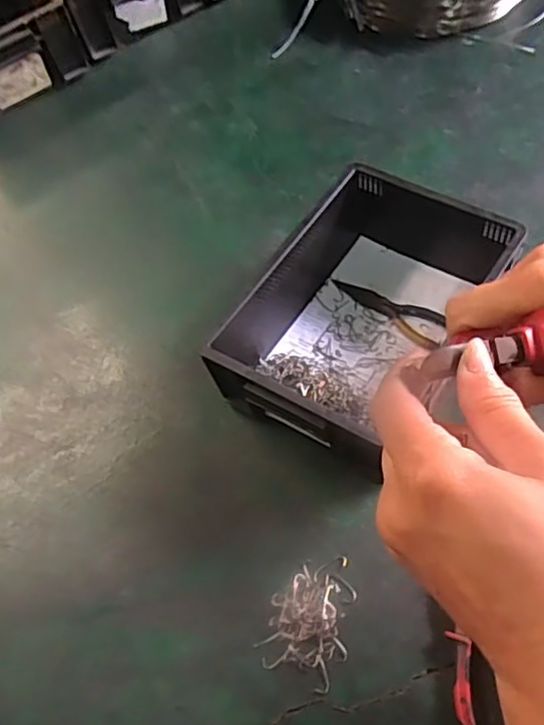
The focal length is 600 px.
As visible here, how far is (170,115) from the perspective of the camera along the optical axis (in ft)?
3.68

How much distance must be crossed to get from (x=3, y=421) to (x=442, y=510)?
0.75 metres

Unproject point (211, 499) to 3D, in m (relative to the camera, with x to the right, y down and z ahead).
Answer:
(-0.068, 0.162, 0.703)

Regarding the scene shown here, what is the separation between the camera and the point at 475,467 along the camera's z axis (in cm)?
17.7

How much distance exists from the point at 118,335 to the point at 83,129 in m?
0.44

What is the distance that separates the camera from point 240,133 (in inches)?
41.26

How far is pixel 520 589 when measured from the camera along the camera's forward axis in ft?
0.53

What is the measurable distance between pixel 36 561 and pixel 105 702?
18.0 cm

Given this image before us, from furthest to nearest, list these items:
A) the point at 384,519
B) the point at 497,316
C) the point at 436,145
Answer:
the point at 436,145
the point at 497,316
the point at 384,519

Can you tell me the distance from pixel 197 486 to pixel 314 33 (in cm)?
85.0

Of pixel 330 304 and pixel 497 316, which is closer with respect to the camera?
pixel 497 316

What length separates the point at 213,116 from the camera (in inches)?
42.95

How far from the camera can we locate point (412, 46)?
1.11 meters

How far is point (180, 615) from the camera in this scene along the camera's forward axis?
632 mm

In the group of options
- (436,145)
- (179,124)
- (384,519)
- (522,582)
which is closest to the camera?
(522,582)

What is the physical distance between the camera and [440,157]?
3.167 feet

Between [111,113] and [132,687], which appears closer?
[132,687]

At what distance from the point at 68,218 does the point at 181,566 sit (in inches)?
22.83

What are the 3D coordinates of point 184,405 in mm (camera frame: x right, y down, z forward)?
(-106, 59, 783)

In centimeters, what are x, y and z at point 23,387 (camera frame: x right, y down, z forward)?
(-31.7, 4.0, 84.4)

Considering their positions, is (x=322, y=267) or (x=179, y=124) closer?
(x=322, y=267)

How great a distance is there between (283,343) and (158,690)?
1.422 feet

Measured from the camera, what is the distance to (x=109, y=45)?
1.21m
